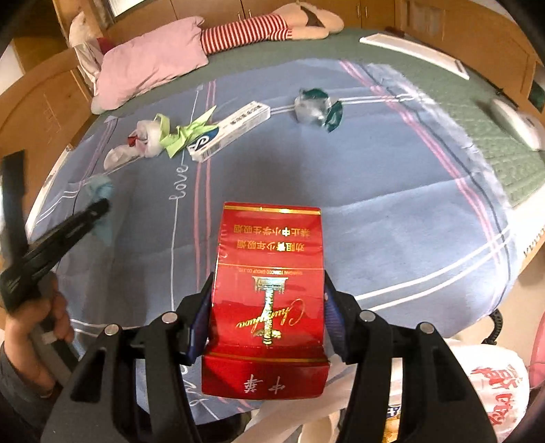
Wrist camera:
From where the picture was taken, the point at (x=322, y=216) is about 0.21 m away.
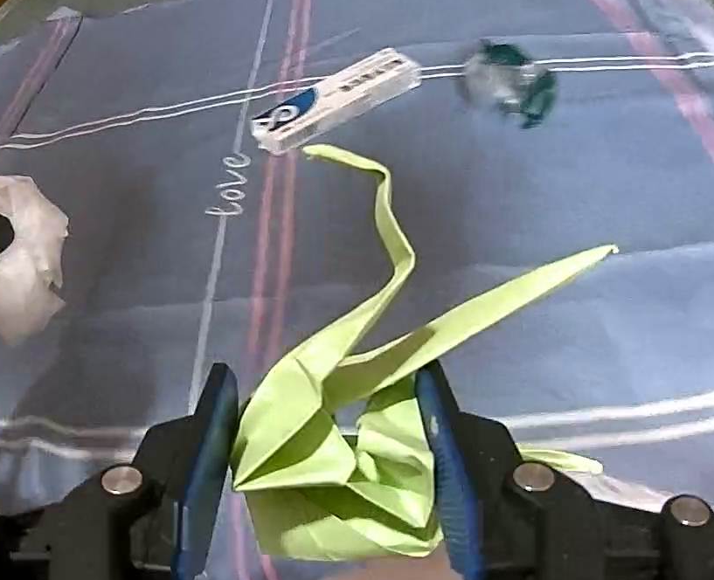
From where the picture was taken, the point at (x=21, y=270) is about 0.20 m away.
